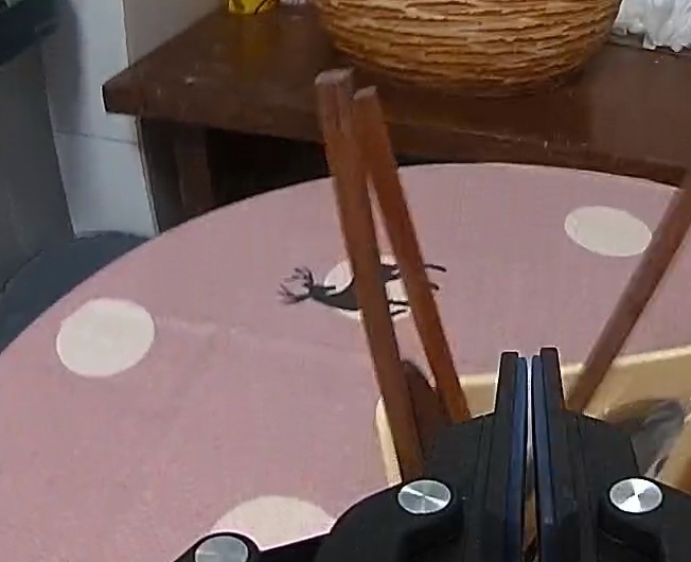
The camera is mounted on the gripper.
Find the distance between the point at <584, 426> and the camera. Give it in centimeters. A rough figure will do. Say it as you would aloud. nine centimetres
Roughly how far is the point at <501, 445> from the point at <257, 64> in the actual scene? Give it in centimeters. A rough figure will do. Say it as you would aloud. seventy-two centimetres
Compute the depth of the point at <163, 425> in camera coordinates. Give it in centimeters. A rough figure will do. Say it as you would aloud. thirty-six centimetres
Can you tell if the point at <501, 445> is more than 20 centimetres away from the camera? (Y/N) N
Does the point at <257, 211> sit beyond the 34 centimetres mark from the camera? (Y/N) Y
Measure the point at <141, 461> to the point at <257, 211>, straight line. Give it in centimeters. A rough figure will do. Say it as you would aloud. twenty-three centimetres
